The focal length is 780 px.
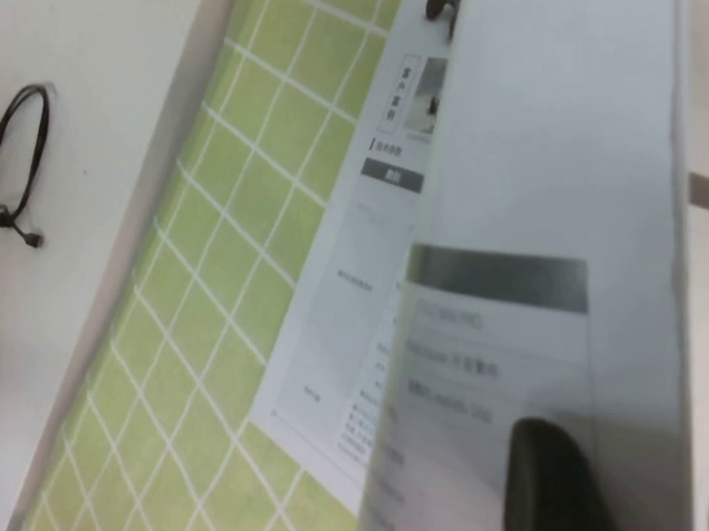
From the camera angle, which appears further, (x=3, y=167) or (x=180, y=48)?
(x=3, y=167)

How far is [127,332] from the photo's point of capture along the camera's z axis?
49.6cm

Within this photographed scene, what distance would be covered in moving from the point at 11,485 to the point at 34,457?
0.053 m

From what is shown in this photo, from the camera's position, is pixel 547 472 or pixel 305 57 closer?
pixel 547 472

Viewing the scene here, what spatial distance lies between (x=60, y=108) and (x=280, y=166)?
0.342m

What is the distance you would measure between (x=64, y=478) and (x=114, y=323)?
0.119 m

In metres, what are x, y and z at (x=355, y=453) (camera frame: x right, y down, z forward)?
(0.000, 0.076, 0.315)

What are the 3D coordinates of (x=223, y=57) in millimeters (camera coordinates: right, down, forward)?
(-74, -118, 444)

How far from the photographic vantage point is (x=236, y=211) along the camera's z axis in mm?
411

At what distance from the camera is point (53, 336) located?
1.919 ft

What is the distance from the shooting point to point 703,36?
22.5 cm

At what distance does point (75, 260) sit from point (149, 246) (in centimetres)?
11.5

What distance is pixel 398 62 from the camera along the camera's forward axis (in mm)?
325

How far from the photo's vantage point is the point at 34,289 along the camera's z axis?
24.85 inches

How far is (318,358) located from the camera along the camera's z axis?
1.120 ft

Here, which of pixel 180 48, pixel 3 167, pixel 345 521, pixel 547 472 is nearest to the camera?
pixel 547 472

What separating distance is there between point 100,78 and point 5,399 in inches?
10.84

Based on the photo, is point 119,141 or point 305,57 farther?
point 119,141

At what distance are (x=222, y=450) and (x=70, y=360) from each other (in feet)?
0.688

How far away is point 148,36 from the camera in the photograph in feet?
1.757

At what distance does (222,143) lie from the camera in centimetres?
43.3

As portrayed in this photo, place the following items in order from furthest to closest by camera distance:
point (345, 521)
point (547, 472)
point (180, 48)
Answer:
point (180, 48) > point (345, 521) > point (547, 472)

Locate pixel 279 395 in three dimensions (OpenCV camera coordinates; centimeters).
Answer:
(-3.5, 6.0, 36.0)
